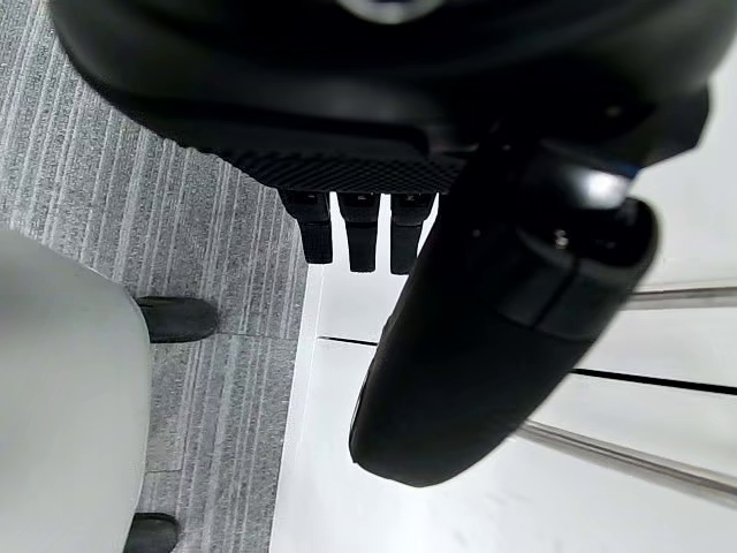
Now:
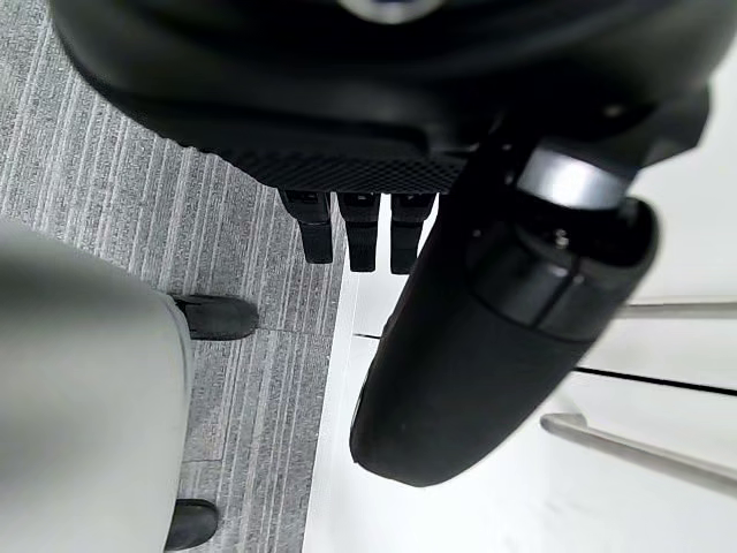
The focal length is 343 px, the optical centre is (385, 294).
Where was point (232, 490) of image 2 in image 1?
[192, 501]
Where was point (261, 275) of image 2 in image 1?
[221, 278]
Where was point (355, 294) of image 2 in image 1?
[319, 297]
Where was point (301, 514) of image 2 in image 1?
[266, 522]
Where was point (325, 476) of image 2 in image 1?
[290, 482]
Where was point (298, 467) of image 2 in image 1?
[263, 474]
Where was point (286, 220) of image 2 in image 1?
[247, 222]
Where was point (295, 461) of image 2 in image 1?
[259, 468]
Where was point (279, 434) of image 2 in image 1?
[242, 442]
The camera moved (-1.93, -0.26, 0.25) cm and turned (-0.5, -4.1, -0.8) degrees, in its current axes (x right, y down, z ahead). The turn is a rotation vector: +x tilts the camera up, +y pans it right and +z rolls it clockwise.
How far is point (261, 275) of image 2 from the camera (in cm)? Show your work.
Match in image 1: (221, 278)
Lens distortion: small
Without the rotation = (221, 278) rotated by (0.5, 4.1, 0.8) degrees = (250, 273)
Parallax in x = 250 − 261 = -11 px
Pixels from centre = 250 − 385 = -135 px
Depth = (focal length × move right − pixels from centre × move ahead) ÷ parallax = (343 × (-1.93) − (-135) × 0.25) ÷ (-11) = (-661.99 − (-33.75)) ÷ (-11) = -628.24 ÷ (-11) = 57.1 cm
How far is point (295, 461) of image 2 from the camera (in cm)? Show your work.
Match in image 1: (259, 468)
Lens distortion: small
Without the rotation = (259, 468) rotated by (0.5, 4.1, 0.8) degrees = (284, 459)
Parallax in x = 284 − 295 = -11 px
Pixels from centre = 284 − 385 = -101 px
Depth = (focal length × move right − pixels from centre × move ahead) ÷ parallax = (343 × (-1.93) − (-101) × 0.25) ÷ (-11) = (-661.99 − (-25.25)) ÷ (-11) = -636.74 ÷ (-11) = 57.9 cm
